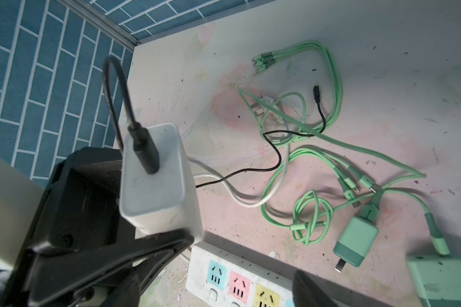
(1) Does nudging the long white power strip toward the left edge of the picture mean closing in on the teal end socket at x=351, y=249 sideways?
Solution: no
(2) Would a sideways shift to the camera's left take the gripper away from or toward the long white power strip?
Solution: away from
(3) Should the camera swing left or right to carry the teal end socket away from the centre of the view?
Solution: left
